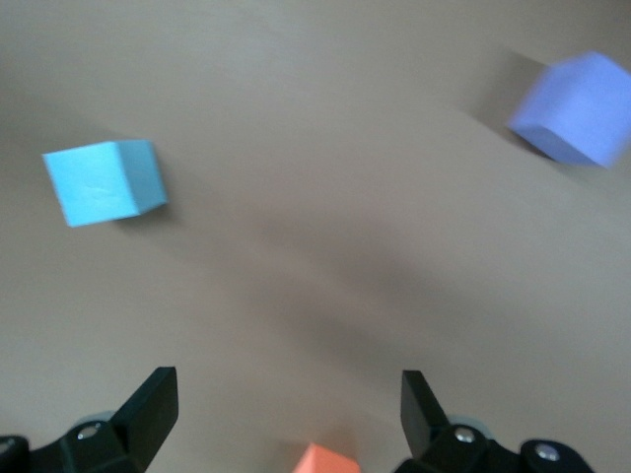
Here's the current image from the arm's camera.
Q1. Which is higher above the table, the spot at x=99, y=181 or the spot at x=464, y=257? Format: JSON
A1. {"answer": "spot at x=99, y=181"}

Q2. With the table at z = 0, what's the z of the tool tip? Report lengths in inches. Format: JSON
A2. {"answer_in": 8.7}

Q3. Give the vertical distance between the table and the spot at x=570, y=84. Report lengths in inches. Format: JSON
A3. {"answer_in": 2.2}

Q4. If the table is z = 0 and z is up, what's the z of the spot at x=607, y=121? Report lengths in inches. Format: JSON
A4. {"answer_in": 2.5}

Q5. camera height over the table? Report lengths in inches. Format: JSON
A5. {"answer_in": 14.3}

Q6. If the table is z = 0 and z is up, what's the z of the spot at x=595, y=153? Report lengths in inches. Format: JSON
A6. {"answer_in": 2.4}

